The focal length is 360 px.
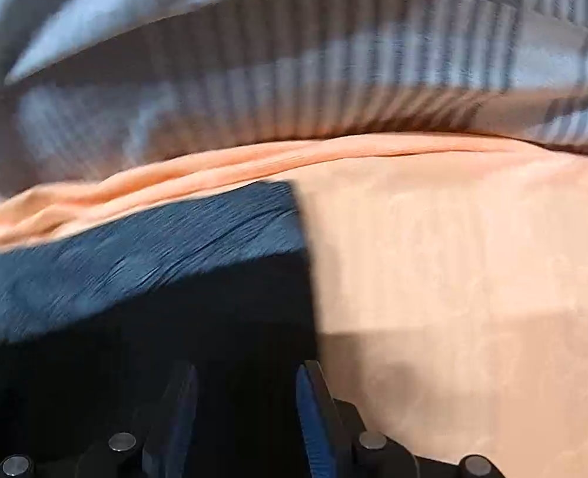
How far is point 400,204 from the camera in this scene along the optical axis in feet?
0.69

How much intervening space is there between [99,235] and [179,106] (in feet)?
0.32

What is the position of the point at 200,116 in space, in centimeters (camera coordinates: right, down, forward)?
(-5.5, -7.6, 20.8)

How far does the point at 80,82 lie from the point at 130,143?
5.7 cm

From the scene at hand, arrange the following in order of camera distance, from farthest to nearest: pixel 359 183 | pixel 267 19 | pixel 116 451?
pixel 359 183 → pixel 267 19 → pixel 116 451

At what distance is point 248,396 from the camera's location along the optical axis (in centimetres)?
17.8

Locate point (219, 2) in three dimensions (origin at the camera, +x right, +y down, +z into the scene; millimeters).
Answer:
(-32, -118, 148)

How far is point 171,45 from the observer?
166 millimetres

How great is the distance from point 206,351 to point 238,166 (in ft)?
0.40

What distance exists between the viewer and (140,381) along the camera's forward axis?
17.5cm

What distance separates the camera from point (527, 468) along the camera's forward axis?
0.15 metres

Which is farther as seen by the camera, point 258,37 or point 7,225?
point 7,225

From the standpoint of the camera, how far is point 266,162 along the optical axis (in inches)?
9.17

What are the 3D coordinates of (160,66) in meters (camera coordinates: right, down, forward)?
(-0.070, -0.098, 0.175)

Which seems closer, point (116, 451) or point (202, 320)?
point (116, 451)

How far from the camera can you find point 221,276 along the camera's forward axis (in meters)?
0.20

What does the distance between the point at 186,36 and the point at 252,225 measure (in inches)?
4.50

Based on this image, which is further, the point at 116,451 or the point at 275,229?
the point at 275,229

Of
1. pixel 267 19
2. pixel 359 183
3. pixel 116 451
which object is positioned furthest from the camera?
pixel 359 183

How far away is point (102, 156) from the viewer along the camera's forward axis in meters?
0.22

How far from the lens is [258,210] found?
0.21 m

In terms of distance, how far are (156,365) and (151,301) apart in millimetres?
38

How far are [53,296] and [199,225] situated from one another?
0.357 ft
